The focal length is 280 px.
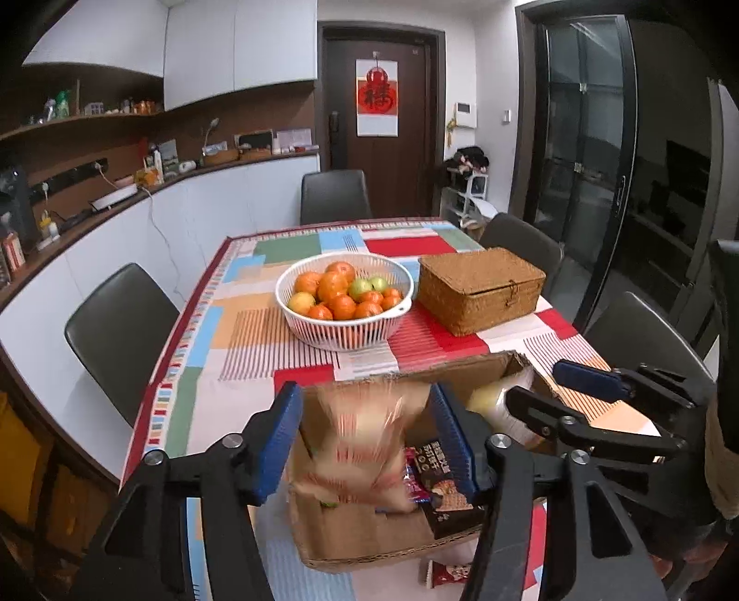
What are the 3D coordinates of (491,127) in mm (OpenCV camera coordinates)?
(909, -1357, 1592)

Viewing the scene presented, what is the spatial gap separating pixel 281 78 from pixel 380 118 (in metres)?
0.90

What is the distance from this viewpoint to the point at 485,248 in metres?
0.89

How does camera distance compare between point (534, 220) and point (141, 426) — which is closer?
point (141, 426)

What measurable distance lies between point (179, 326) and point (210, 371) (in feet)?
0.61

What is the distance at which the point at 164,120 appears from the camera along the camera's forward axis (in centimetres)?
127.9

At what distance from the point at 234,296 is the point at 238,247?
33.2 cm

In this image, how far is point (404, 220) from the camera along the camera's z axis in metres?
1.04

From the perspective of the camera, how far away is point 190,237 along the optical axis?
1.48 meters

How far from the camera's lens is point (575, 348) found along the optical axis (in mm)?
455

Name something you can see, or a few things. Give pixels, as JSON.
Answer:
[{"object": "tan packet", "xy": [365, 430]}]

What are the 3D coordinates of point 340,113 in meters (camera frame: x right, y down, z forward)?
(-0.193, -1.519, 1.747)

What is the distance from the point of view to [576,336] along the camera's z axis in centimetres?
48.0

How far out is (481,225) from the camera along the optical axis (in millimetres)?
1799

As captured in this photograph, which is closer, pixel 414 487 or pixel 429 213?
pixel 414 487

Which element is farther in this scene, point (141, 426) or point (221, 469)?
point (141, 426)

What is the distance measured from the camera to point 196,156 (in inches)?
60.27

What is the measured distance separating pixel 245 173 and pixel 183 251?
603 millimetres
